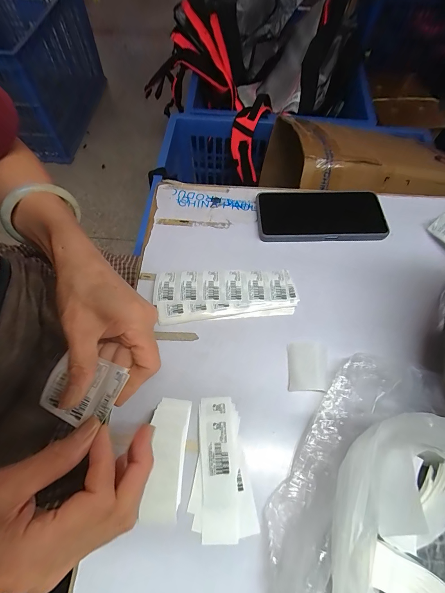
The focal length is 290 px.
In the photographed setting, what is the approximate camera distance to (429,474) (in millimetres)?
225

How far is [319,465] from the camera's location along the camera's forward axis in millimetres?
251

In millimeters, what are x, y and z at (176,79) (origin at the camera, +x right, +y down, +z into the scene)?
(-172, -805, 1074)

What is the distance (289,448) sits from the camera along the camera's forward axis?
10.57 inches

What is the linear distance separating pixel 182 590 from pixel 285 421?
152 millimetres

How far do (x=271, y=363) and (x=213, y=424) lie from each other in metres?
0.084

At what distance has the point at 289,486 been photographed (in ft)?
0.827

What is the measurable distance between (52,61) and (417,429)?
2.271m

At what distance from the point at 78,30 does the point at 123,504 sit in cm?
214.2

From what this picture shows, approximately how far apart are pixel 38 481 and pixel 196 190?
358 mm

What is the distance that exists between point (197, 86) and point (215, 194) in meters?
0.871

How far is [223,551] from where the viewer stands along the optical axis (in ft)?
0.779

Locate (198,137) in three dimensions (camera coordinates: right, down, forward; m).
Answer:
(-0.081, -0.538, 0.977)

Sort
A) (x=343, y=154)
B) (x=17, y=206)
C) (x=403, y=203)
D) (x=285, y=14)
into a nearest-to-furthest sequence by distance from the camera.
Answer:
(x=17, y=206) < (x=403, y=203) < (x=343, y=154) < (x=285, y=14)

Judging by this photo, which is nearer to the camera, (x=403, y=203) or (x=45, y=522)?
(x=45, y=522)

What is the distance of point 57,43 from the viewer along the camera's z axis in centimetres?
156.0

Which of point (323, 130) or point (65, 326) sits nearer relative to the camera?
point (65, 326)

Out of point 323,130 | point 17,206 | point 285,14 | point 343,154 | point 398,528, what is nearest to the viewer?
point 398,528

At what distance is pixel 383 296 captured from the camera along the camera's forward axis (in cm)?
36.2

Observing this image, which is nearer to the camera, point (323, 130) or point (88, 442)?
point (88, 442)

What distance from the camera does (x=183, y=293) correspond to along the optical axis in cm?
32.6

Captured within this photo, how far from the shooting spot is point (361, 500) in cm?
18.7

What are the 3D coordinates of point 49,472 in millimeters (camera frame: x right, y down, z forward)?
(-103, 105, 172)
